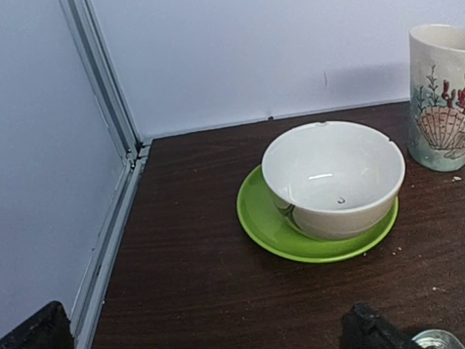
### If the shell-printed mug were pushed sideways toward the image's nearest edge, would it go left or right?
right

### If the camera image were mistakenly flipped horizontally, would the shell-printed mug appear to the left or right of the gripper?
left

